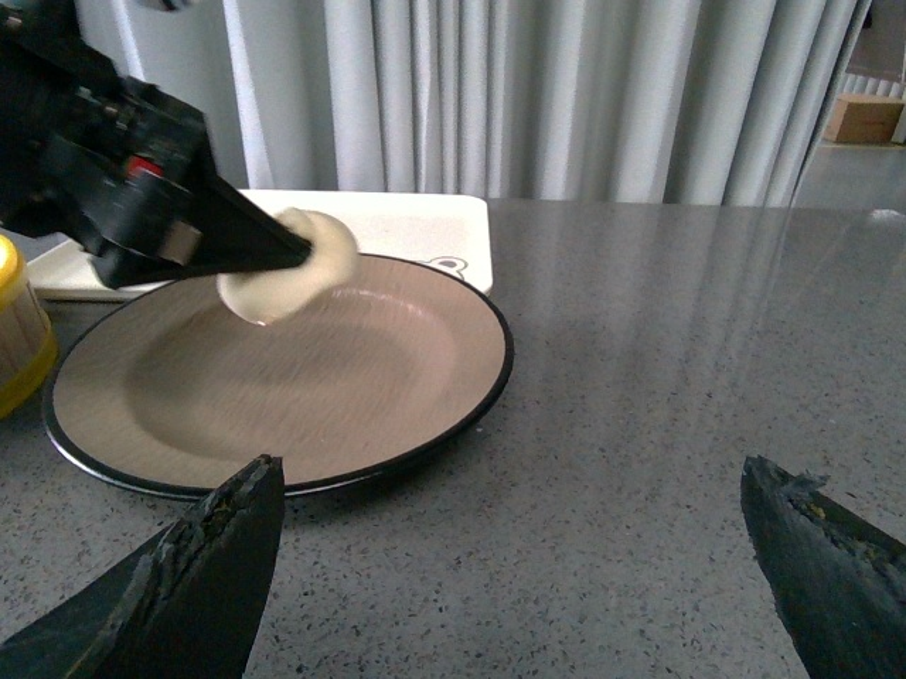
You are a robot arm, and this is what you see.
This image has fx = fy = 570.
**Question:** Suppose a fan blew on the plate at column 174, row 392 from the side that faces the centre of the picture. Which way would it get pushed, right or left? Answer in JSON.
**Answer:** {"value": "left"}

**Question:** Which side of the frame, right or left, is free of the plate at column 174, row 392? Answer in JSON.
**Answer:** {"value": "right"}

